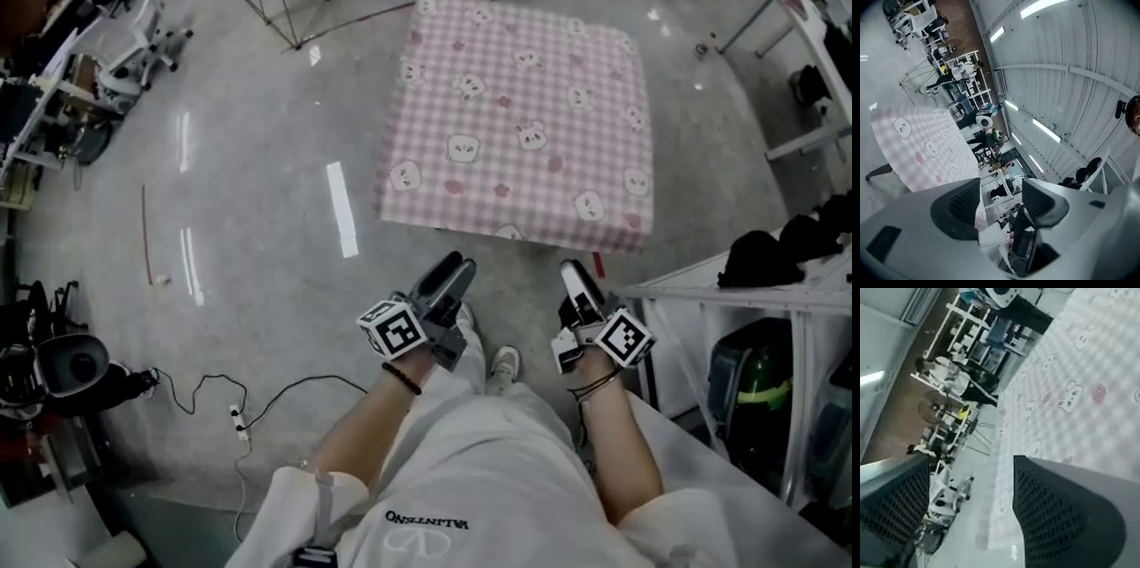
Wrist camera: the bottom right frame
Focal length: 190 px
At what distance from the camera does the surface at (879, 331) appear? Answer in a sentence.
The surface at (879, 331) has a depth from the camera of 116.2 in.

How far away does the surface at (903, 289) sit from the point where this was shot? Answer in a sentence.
The surface at (903, 289) has a depth from the camera of 111.1 in.

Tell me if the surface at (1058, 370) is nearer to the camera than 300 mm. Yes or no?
no

